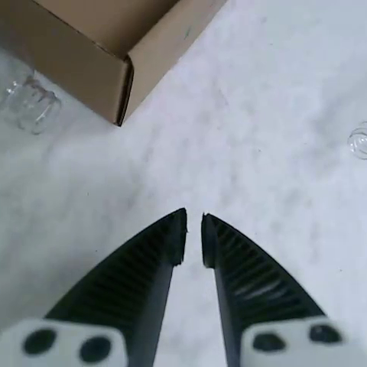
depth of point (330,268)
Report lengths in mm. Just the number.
182

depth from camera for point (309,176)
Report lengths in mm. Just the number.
197

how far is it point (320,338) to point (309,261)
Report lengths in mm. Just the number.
113

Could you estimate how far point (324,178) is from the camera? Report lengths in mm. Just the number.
199

